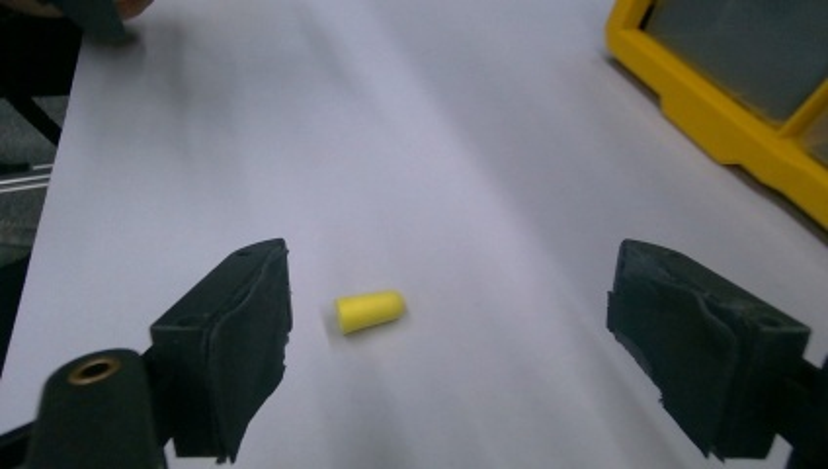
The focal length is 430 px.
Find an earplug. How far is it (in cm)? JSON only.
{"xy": [370, 311], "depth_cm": 14.6}
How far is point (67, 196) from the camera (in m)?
0.18
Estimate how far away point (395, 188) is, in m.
0.20
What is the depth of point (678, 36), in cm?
25.6
